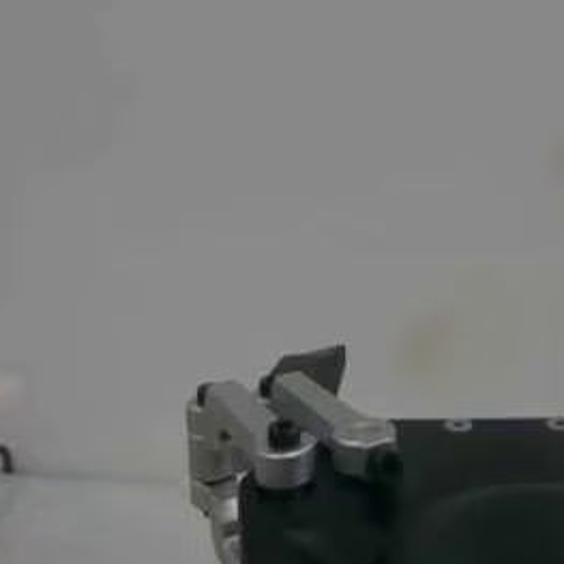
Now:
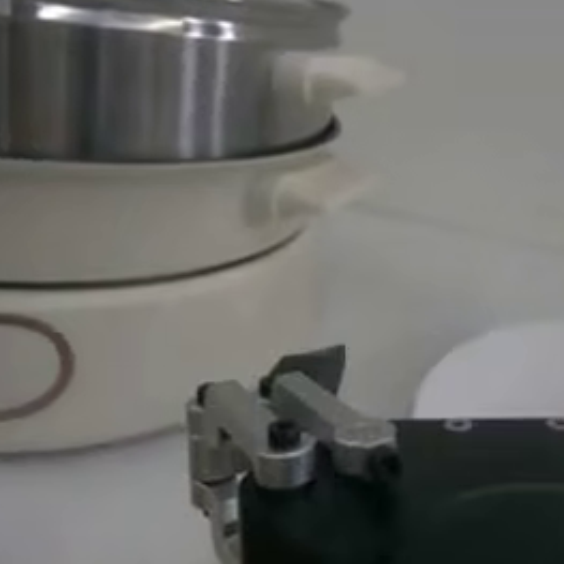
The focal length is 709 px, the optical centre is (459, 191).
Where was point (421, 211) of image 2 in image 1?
[178, 469]
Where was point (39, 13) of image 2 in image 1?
out of view
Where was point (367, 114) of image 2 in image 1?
[103, 363]
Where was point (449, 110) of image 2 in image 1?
[199, 346]
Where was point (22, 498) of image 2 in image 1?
out of view
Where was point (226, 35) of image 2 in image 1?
out of view
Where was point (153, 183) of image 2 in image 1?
out of view
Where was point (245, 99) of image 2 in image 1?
out of view
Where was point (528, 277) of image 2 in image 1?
hidden
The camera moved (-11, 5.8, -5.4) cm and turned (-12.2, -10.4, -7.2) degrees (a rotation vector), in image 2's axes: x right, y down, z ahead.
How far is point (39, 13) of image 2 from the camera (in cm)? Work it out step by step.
Match in image 1: out of view, so can't triangulate
Depth by eye ≈ 26.5 cm
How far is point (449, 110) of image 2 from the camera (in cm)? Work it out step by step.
Match in image 1: (199, 346)
Lens distortion: small
With the camera's turn undone = (199, 346) rotated by (12.2, 10.4, 7.2) degrees = (334, 165)
Shift in x = 334 - 449 = -115 px
Pixels from centre = 334 - 459 = -125 px
Depth = (focal length * move right - pixels from centre * move ahead) / shift = (709 * (-11) - (-125) * (-5.4)) / (-115) = (-7799 - 675) / (-115) = -8474 / (-115) = 73.7 cm
